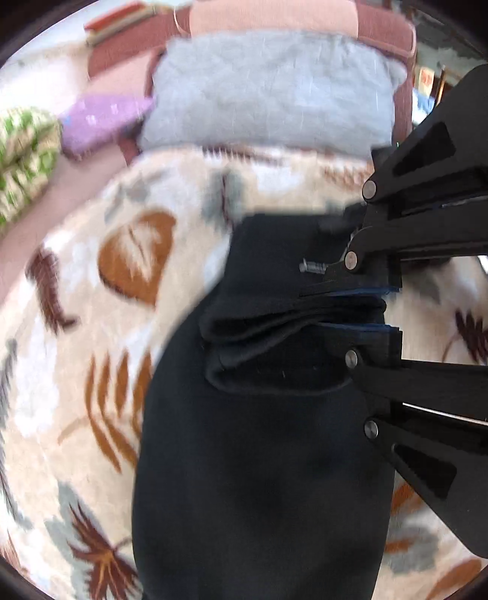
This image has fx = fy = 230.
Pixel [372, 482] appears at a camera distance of 8.9 cm.
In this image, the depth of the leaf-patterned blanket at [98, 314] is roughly 18.4 cm.
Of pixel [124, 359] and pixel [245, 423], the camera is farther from pixel [124, 359].
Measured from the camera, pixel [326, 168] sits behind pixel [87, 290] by 11.5 cm.
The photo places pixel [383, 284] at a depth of 6.4 cm.
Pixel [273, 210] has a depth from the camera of 24.9 cm.
